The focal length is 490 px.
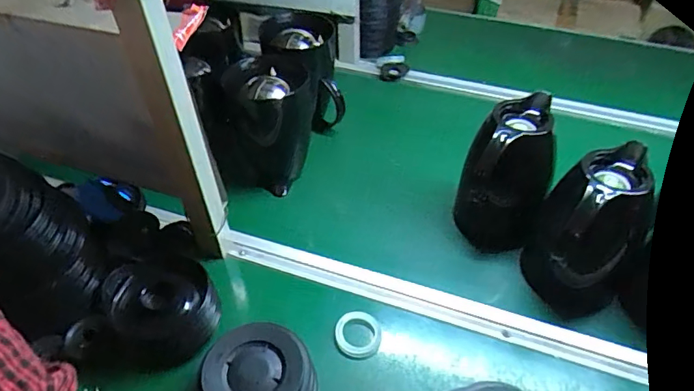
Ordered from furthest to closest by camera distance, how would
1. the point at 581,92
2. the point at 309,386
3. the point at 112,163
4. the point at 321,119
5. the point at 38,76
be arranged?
the point at 581,92 > the point at 321,119 > the point at 112,163 > the point at 38,76 > the point at 309,386

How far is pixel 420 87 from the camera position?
3.211ft

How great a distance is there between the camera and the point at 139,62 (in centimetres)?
51.7

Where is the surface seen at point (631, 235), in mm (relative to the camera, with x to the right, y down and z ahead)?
(335, 47, 582)

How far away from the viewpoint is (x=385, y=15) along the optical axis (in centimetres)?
100.5

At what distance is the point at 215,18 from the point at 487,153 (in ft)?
1.786

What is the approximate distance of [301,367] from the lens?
531mm

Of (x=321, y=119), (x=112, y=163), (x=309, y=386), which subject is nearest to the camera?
(x=309, y=386)

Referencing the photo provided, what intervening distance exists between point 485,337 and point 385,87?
0.561 metres

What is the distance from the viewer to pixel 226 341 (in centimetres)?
55.8

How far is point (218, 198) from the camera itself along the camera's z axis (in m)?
0.658

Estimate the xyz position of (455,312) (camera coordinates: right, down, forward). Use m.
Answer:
(0.140, 0.151, 0.637)

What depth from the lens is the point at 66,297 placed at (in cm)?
66.5

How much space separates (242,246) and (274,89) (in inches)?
9.25

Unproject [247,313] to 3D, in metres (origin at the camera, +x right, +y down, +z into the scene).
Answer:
(-0.135, 0.161, 0.672)

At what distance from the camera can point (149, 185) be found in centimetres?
71.5

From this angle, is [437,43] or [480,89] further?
[437,43]

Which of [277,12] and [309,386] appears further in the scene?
[277,12]

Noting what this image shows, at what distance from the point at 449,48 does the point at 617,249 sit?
1.924 ft

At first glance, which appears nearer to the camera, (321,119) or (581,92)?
(321,119)

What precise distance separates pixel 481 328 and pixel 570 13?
3.513 ft

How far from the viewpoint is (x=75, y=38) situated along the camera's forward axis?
545mm

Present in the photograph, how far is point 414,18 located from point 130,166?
2.205 ft
